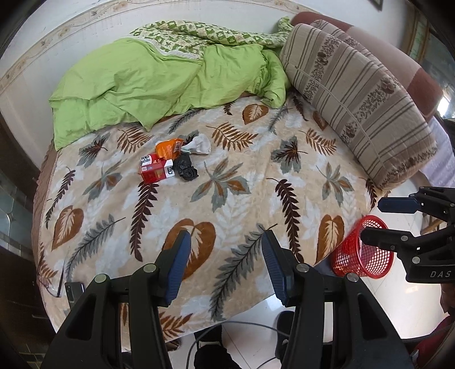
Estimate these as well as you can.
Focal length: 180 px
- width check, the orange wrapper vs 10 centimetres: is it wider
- no
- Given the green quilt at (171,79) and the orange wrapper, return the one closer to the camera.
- the orange wrapper
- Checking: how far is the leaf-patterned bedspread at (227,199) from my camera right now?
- about 44.0 centimetres
